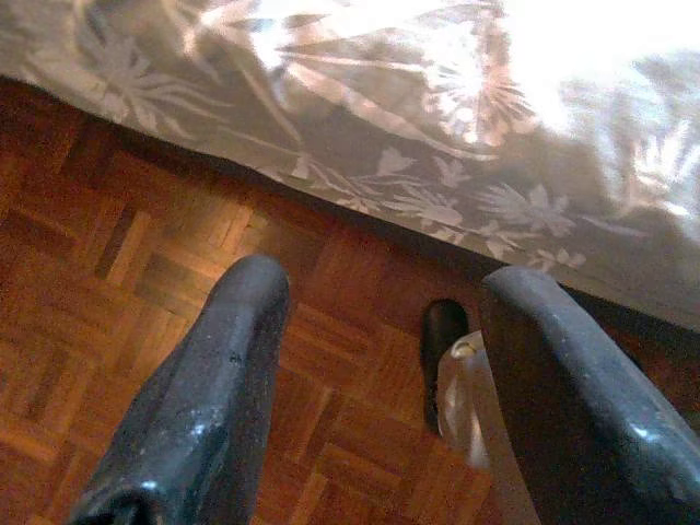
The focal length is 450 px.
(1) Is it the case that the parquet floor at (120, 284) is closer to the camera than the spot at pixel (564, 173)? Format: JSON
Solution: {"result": false}
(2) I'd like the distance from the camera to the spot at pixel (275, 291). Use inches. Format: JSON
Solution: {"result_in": 3.5}
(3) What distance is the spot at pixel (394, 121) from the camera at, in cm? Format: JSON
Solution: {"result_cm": 29.6}
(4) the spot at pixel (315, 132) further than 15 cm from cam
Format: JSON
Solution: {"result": true}
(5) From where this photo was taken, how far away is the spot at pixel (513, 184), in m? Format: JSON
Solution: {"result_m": 0.298}
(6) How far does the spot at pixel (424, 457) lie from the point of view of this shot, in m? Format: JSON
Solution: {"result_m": 0.687}
